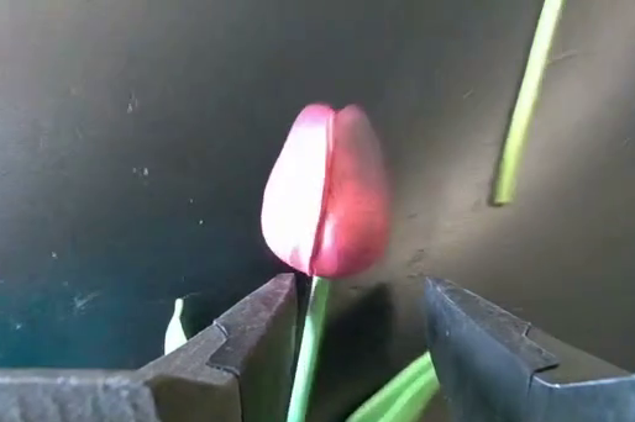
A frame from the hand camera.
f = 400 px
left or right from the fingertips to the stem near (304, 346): left
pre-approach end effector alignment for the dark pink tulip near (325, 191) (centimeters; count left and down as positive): +1, -3
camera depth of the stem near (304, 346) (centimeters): 11
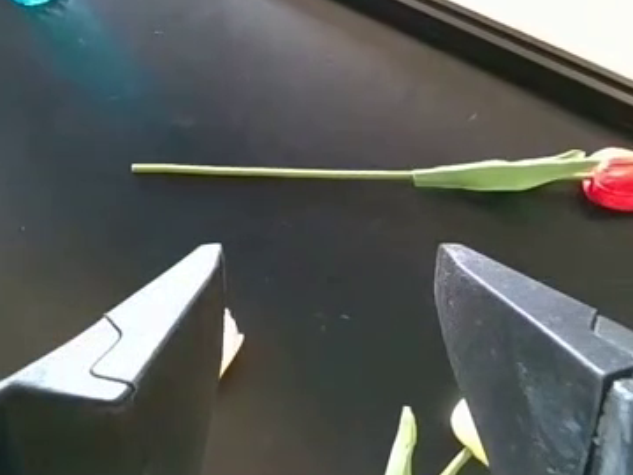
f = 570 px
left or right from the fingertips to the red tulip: right
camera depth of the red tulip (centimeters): 33
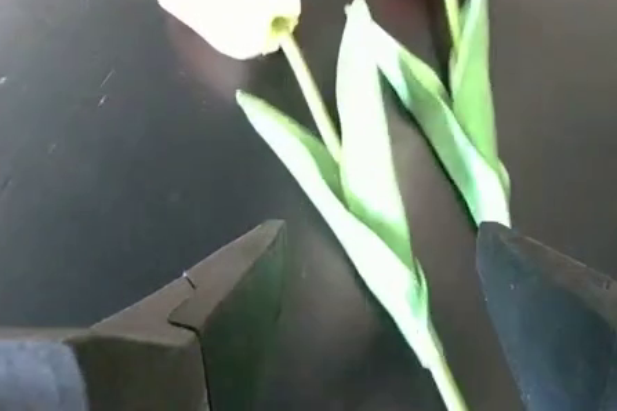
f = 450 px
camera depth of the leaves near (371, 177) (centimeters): 14
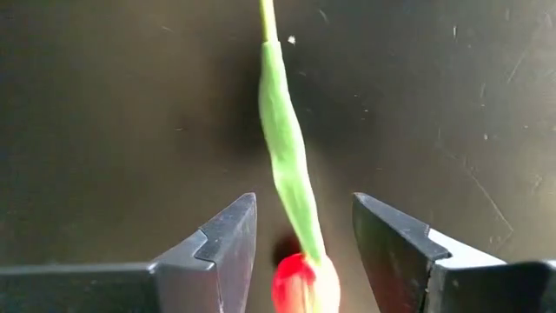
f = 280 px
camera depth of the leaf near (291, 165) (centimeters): 13
